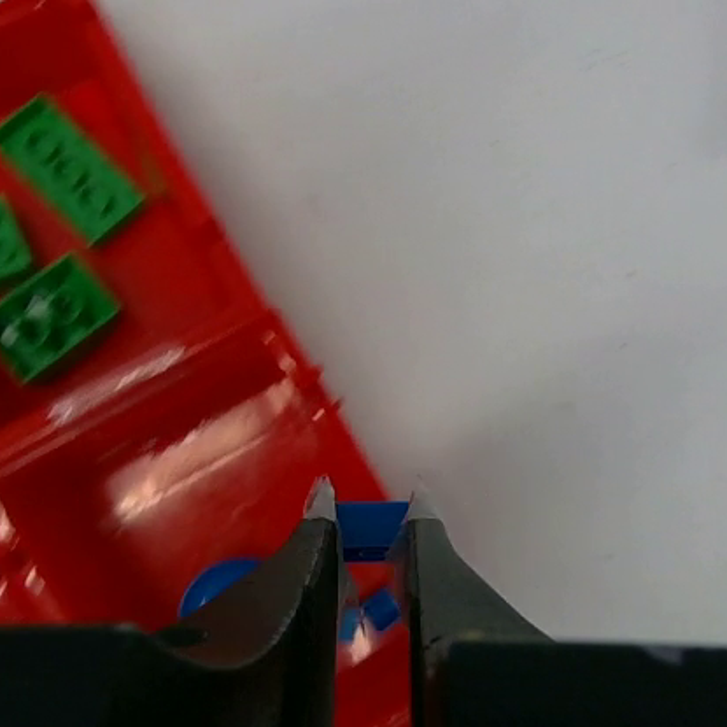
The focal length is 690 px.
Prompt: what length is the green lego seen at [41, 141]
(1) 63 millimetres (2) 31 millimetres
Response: (1) 63 millimetres

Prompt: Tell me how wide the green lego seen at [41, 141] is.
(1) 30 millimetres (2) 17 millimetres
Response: (1) 30 millimetres

